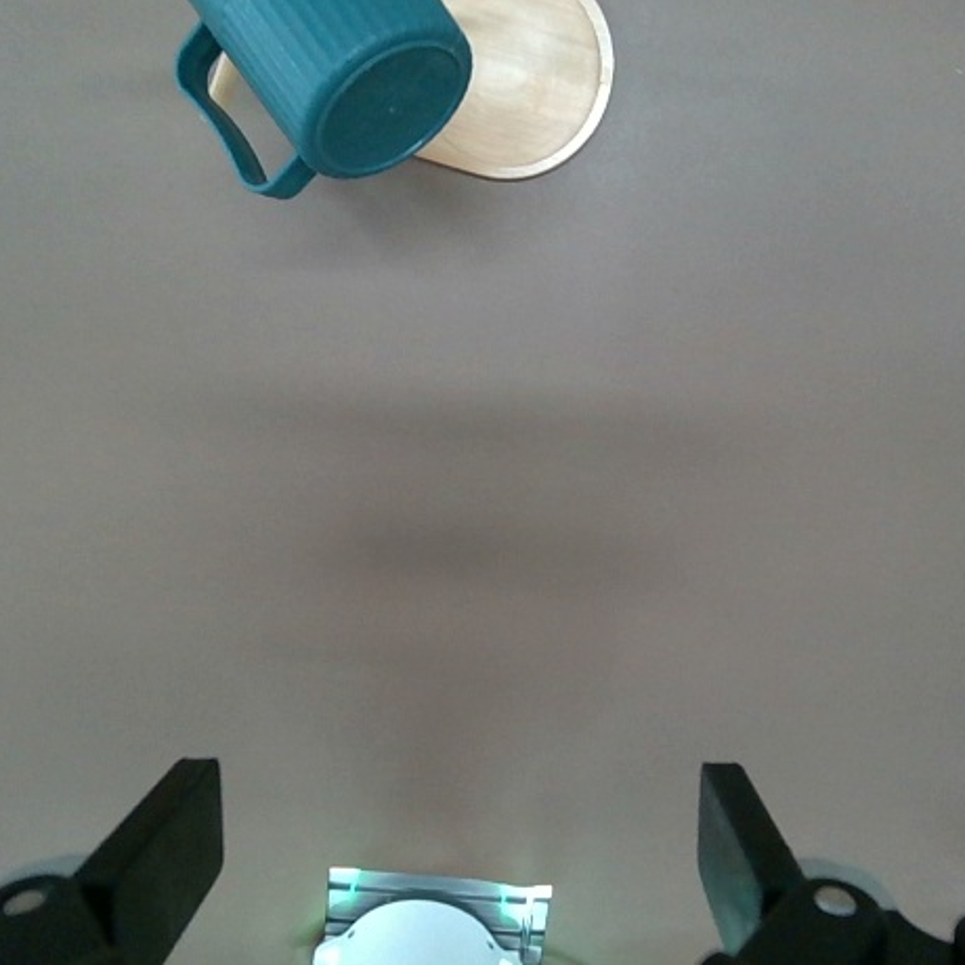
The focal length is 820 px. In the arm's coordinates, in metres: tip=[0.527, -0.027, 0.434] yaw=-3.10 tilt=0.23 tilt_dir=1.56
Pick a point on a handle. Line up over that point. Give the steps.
Handle: pixel (196, 61)
Going straight down, the gripper lands at: (507, 366)
Offset right in the image ~ -0.119 m
Offset up in the image ~ 0.169 m
Image right, in the arm's axes = (cos(yaw), sin(yaw)) = (cos(-3.10), sin(-3.10)) = (-0.999, -0.042)
Image up, in the arm's axes = (-sin(yaw), cos(yaw)) = (0.042, -0.999)
Move = offset right * image right + offset up * image up = -0.119 * (-0.999, -0.042) + 0.169 * (0.042, -0.999) = (0.126, -0.164) m
New position = tip + move = (0.527, -0.027) + (0.126, -0.164) = (0.653, -0.191) m
Length of the move = sqrt(0.126**2 + (-0.164)**2) = 0.207 m
Already lined up (within 0.02 m)? 0.207 >= 0.02, so no
